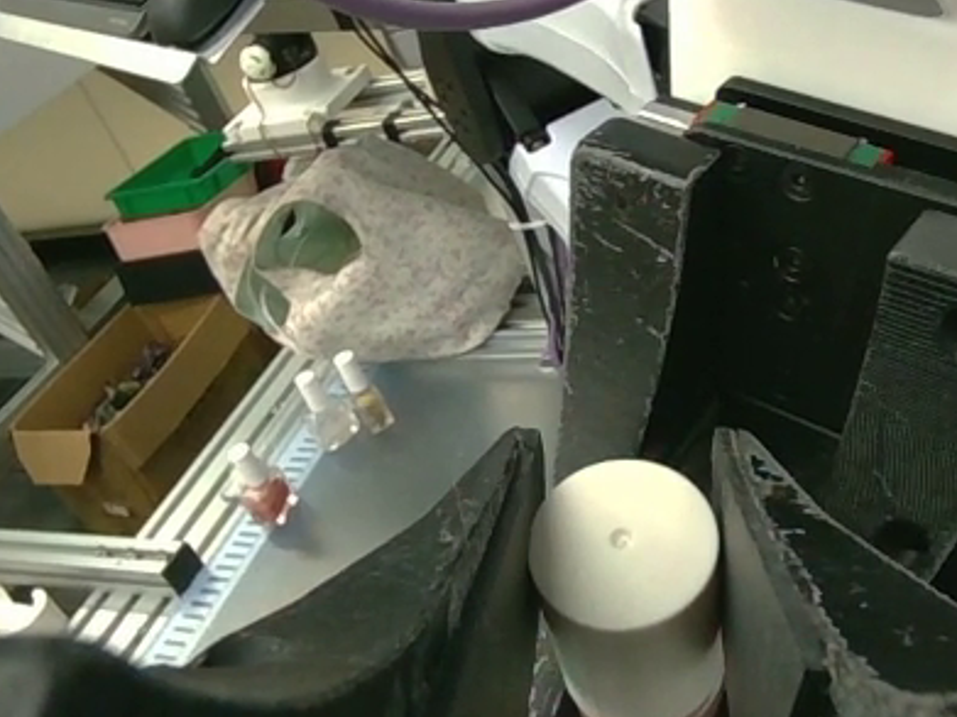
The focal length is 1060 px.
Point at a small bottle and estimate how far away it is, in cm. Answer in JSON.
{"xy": [368, 402], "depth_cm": 82.6}
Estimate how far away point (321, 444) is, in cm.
83.7
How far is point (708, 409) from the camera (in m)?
0.175
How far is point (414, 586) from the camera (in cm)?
8.8
